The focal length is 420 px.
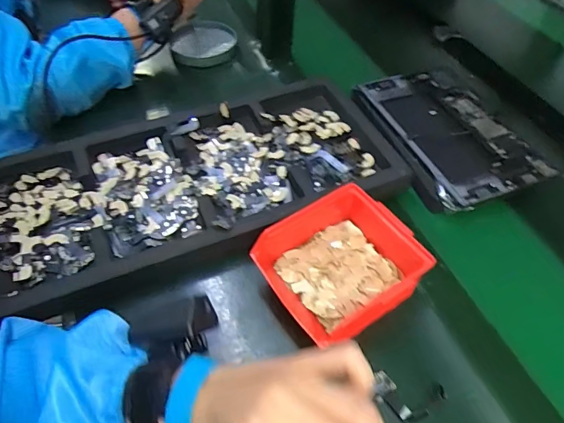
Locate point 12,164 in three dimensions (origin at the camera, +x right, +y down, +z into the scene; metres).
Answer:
(-0.324, -0.056, 0.509)

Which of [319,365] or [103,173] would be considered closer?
[319,365]

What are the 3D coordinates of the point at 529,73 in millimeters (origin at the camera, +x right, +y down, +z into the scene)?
(591, -330, 1012)

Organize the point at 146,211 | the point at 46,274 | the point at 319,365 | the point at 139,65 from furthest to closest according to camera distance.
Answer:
the point at 139,65 > the point at 146,211 > the point at 46,274 > the point at 319,365

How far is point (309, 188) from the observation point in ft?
1.708

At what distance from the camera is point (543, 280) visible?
619 millimetres

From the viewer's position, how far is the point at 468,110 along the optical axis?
1.984 feet

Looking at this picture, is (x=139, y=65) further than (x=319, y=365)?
Yes

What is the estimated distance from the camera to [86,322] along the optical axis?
1.094ft

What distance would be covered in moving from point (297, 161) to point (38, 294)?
1.047 feet

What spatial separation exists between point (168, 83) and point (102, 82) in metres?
0.137

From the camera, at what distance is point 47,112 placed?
55.4cm

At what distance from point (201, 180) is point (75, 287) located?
184mm

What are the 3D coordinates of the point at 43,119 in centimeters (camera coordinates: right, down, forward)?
(-31.6, -12.2, 56.1)

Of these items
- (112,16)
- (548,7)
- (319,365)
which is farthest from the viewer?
(548,7)

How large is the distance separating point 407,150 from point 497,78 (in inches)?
13.20

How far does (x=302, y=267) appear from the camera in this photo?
44.3cm

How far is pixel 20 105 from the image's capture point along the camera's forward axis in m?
0.528

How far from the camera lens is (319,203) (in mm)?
441

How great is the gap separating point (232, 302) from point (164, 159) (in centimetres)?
20.8

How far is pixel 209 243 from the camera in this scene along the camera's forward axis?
1.457 ft

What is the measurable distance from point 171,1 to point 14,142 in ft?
1.110

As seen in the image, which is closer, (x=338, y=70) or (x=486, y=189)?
(x=486, y=189)
